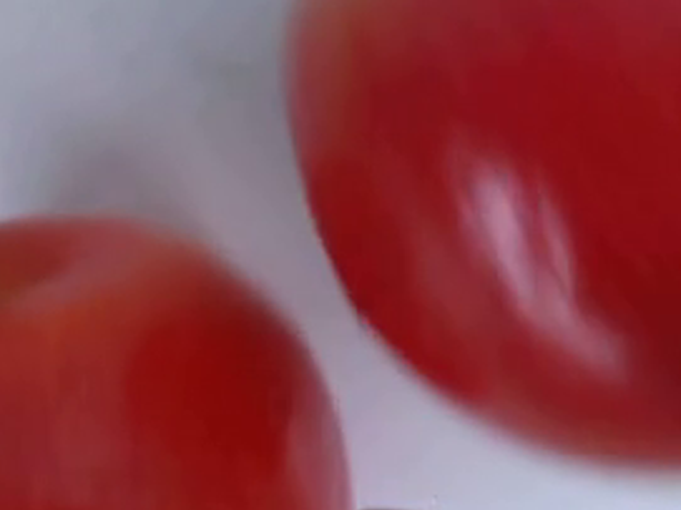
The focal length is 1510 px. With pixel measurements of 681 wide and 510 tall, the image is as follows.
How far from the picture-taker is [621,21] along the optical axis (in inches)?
5.51

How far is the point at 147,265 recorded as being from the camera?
7.19 inches

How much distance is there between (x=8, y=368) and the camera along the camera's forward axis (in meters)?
0.168

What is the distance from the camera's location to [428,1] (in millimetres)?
149

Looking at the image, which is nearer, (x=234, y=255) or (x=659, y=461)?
(x=659, y=461)

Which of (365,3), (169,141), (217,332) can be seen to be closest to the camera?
(365,3)

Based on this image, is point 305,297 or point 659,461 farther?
point 305,297

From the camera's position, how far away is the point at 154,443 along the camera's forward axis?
165 mm

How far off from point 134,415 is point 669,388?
2.27 inches

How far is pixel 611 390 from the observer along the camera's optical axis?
0.493 feet

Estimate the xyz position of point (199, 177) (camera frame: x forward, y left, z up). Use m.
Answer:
(0.227, 0.021, 0.012)

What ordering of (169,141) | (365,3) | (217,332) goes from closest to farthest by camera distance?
(365,3)
(217,332)
(169,141)

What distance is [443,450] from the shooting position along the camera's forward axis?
0.754 ft

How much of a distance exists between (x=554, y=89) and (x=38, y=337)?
0.066 metres

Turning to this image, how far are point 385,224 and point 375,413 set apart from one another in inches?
3.12

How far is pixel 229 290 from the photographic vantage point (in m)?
0.184

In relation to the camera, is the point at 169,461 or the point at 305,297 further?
the point at 305,297

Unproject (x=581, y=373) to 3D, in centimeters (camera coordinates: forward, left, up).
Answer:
(15.0, -2.4, -1.2)

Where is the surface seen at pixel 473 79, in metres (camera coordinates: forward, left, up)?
(0.145, -0.013, 0.017)

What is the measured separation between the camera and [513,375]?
0.155 m
